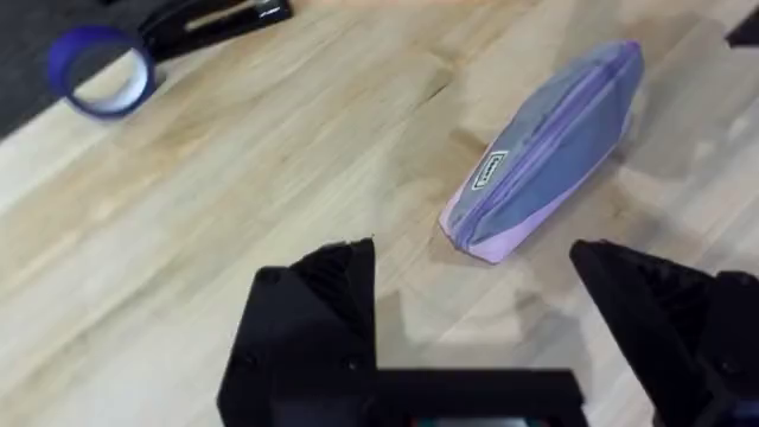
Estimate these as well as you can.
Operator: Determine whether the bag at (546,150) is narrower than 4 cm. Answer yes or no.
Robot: No.
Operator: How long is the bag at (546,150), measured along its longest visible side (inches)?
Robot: 8.6 in.
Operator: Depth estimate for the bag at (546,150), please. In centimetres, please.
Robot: 31.6 cm.
